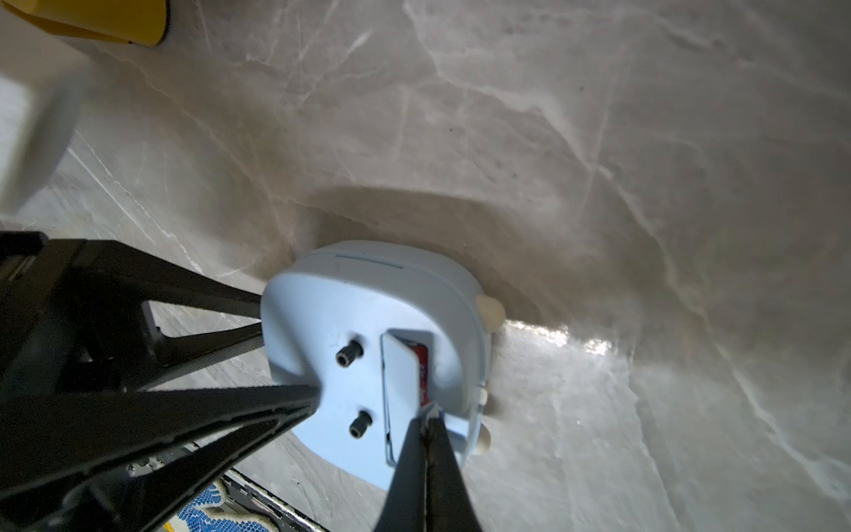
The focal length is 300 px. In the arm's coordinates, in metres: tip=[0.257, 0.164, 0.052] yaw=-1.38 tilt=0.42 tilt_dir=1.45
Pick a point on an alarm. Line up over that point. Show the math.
Alarm: pixel (369, 299)
Where the gripper would land: (435, 414)
Gap right in the image: about -0.025 m
Gap up in the image: about 0.036 m
Image right, in the arm's axes = (cos(yaw), sin(yaw)) = (cos(-1.38), sin(-1.38)) = (0.190, -0.982)
Image up, in the arm's axes = (-sin(yaw), cos(yaw)) = (0.982, 0.190)
Move = gap right * image right + gap up * image up = -0.025 * (0.190, -0.982) + 0.036 * (0.982, 0.190) = (0.031, 0.031) m
Goal = tip + move = (0.257, 0.164) + (0.031, 0.031) = (0.288, 0.195) m
Length of the move = sqrt(0.031^2 + 0.031^2) = 0.044 m
Already lined up (within 0.02 m)? 0.044 >= 0.02, so no
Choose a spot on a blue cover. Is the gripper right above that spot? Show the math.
Blue cover: pixel (401, 382)
Where the gripper would land: (435, 414)
Gap right in the image: about -0.012 m
Gap up in the image: about 0.011 m
Image right, in the arm's axes = (cos(yaw), sin(yaw)) = (cos(-1.38), sin(-1.38)) = (0.190, -0.982)
Image up, in the arm's axes = (-sin(yaw), cos(yaw)) = (0.982, 0.190)
Move = gap right * image right + gap up * image up = -0.012 * (0.190, -0.982) + 0.011 * (0.982, 0.190) = (0.009, 0.014) m
Goal = tip + move = (0.257, 0.164) + (0.009, 0.014) = (0.266, 0.178) m
Length of the move = sqrt(0.009^2 + 0.014^2) = 0.017 m
Lined up (within 0.02 m)? 0.017 < 0.02, so yes
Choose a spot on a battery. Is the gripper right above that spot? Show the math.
Battery: pixel (424, 365)
Where the gripper would land: (435, 414)
Gap right in the image: about -0.005 m
Gap up in the image: about 0.018 m
Image right, in the arm's axes = (cos(yaw), sin(yaw)) = (cos(-1.38), sin(-1.38)) = (0.190, -0.982)
Image up, in the arm's axes = (-sin(yaw), cos(yaw)) = (0.982, 0.190)
Move = gap right * image right + gap up * image up = -0.005 * (0.190, -0.982) + 0.018 * (0.982, 0.190) = (0.017, 0.008) m
Goal = tip + move = (0.257, 0.164) + (0.017, 0.008) = (0.274, 0.172) m
Length of the move = sqrt(0.017^2 + 0.008^2) = 0.019 m
Lined up (within 0.02 m)? 0.019 < 0.02, so yes
